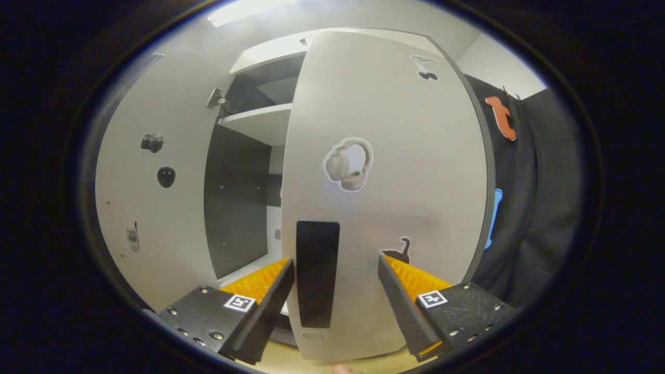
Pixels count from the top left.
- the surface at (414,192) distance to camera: 14 cm
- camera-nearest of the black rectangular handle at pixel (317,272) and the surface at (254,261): the black rectangular handle at pixel (317,272)
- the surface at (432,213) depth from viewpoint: 14 cm
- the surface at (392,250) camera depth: 14 cm
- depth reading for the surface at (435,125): 14 cm
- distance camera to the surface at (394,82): 14 cm
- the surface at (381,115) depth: 14 cm
